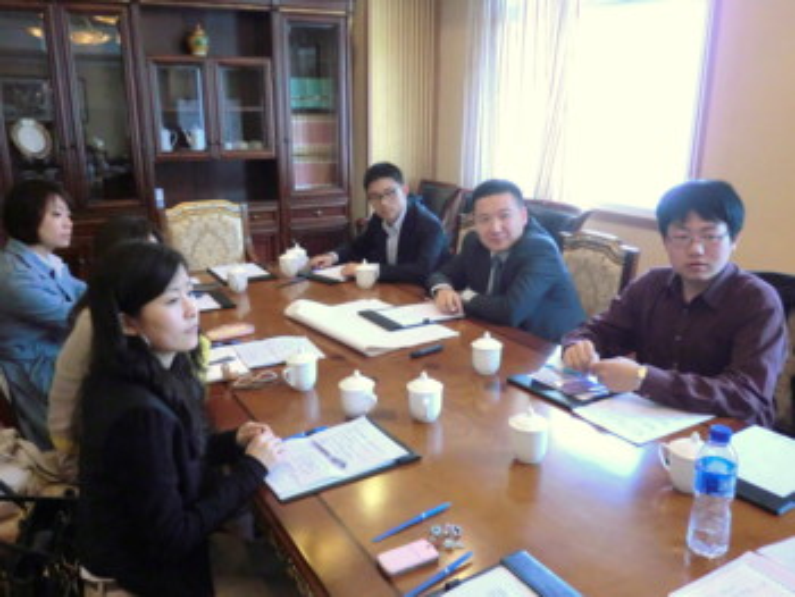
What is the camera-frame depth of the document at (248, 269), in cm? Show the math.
Edge pixels: (209, 272), (269, 271)
True size across the line of sight ≈ 27.3 cm
Size in the image = √((269 − 209)² + (272 − 271)²) = 60 px
Focal length ≈ 710 px
Depth = focal length × true size / size in the image = 710 × 27.3 / 60 = 323.1 cm
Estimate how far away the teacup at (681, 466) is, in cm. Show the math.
Edge pixels: (691, 434), (691, 493)
True size across the line of sight ≈ 11.5 cm
Size in the image = 493 − 434 = 59 px
Depth = focal length × true size / size in the image = 710 × 11.5 / 59 = 138.4 cm
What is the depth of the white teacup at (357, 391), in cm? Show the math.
Edge pixels: (355, 370), (355, 417)
True size across the line of sight ≈ 11.2 cm
Size in the image = 417 − 370 = 47 px
Depth = focal length × true size / size in the image = 710 × 11.2 / 47 = 169.2 cm
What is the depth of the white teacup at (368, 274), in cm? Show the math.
Edge pixels: (365, 259), (365, 289)
True size across the line of sight ≈ 12.3 cm
Size in the image = 289 − 259 = 30 px
Depth = focal length × true size / size in the image = 710 × 12.3 / 30 = 291.1 cm
